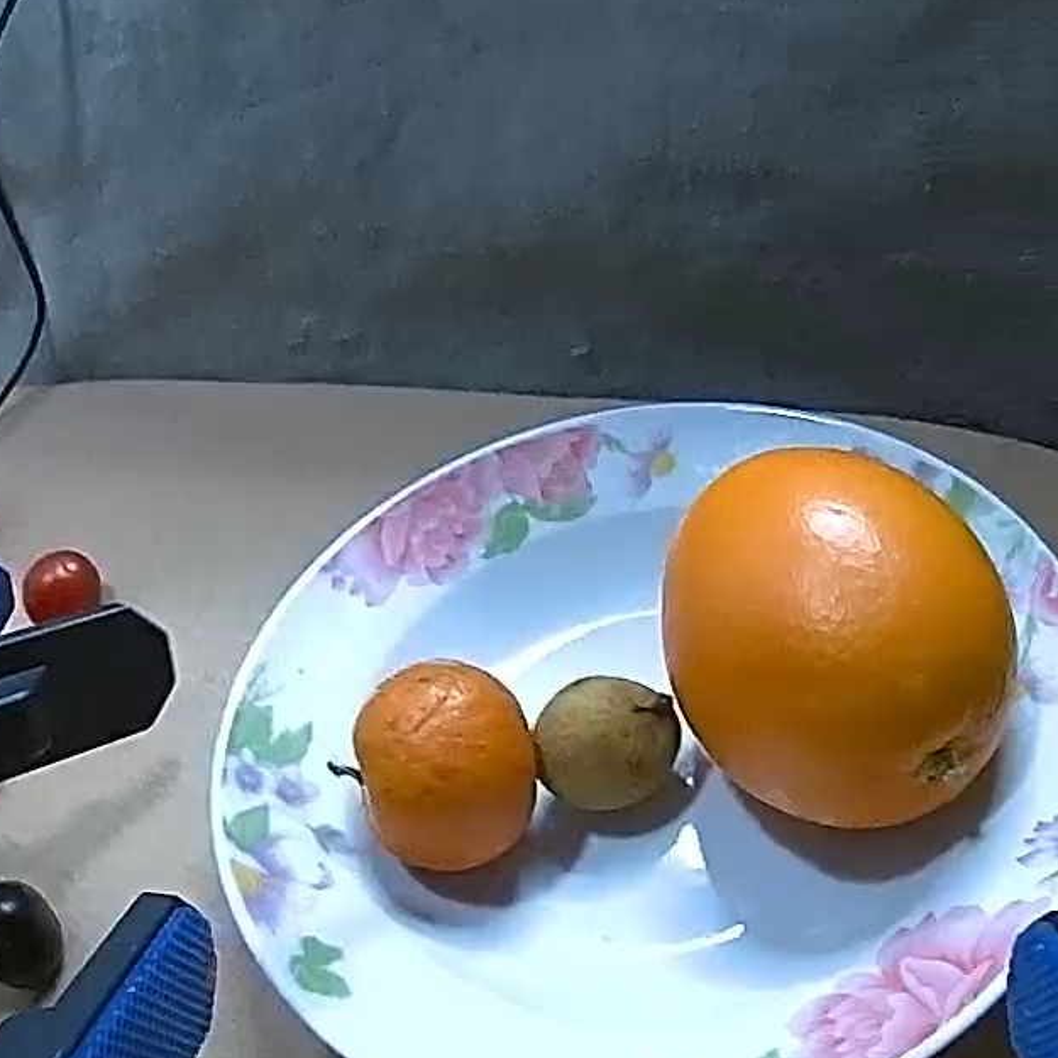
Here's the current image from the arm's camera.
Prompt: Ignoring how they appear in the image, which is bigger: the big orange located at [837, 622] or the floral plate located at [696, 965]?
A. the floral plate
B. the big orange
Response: A

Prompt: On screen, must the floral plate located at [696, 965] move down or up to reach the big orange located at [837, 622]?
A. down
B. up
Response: B

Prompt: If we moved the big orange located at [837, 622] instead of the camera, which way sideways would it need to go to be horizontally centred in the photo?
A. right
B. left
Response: B

